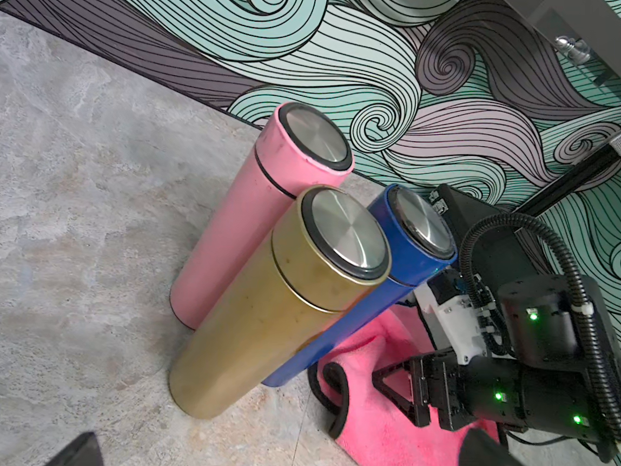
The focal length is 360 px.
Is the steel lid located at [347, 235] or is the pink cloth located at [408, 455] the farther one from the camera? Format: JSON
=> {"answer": "pink cloth"}
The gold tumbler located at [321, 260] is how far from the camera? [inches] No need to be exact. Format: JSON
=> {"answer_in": 7}
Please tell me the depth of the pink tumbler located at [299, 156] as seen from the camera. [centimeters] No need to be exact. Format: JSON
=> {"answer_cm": 22}
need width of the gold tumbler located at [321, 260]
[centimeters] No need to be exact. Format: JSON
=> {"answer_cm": 6}
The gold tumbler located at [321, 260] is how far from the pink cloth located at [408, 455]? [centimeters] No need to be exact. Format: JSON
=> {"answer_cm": 33}
